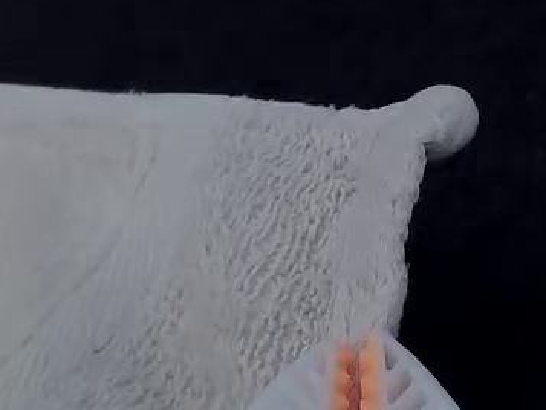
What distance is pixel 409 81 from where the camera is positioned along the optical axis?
188 mm

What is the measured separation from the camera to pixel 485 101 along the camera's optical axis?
178mm

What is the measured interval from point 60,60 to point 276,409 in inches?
6.39

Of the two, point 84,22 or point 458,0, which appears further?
point 84,22

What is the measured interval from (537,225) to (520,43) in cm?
4.4

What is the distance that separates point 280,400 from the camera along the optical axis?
107 mm

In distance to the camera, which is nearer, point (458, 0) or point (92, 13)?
point (458, 0)

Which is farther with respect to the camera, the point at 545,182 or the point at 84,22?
the point at 84,22

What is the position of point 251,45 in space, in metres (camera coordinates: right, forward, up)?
(-0.006, 0.210, 0.040)

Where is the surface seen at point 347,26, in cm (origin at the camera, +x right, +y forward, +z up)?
(1.8, 20.1, 4.3)

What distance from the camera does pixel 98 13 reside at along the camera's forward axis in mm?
240

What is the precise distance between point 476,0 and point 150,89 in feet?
0.28

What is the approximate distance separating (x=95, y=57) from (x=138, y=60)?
0.02 m

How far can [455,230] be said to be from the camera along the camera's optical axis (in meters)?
0.17

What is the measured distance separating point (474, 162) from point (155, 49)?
9.5cm

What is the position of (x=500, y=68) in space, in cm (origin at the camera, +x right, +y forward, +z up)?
(5.0, 18.0, 3.0)

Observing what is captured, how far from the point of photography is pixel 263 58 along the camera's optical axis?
207 mm

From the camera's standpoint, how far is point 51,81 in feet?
0.78

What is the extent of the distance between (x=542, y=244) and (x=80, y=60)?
14.0 centimetres

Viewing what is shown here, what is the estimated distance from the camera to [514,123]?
173 mm

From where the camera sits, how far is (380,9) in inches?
7.83
